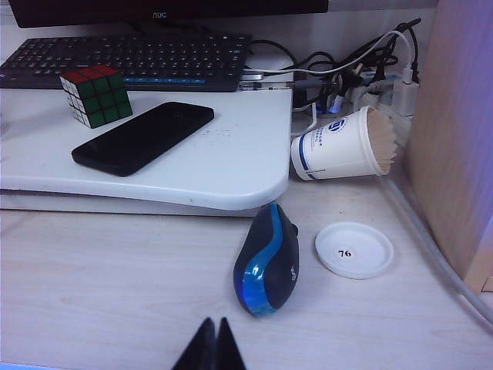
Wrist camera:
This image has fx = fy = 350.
What's the fingertip-to-target distance if the target is the black phone? 33 centimetres
What's the fingertip-to-target distance if the target is the white lid? 26 centimetres
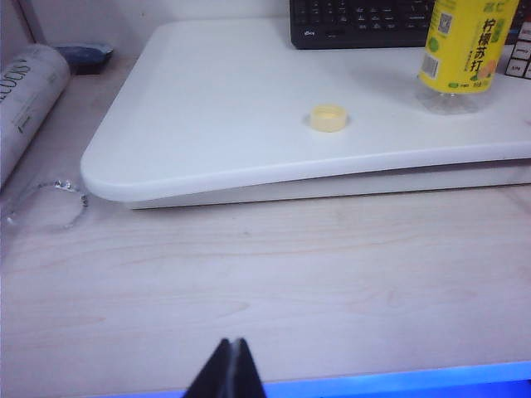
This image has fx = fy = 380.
What's the fingertip-to-target distance if the target is the yellow bottle cap? 28 centimetres
